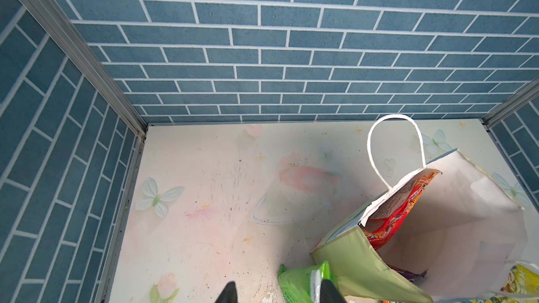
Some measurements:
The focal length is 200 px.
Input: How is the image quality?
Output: The picture is evenly lit and fairly clear, though low in resolution.
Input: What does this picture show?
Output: An open paper bag with a red packet inside lies on a pale surface with a butterfly pattern, surrounded by blue brick-patterned walls, with a green packet near the dark gripper tips.
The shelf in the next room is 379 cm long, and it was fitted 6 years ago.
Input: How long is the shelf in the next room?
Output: 379 cm
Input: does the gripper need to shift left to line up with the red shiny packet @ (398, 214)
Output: No.
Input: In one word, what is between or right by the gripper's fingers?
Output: Packet
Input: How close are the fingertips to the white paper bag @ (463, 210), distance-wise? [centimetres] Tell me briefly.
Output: 39.1 cm away.
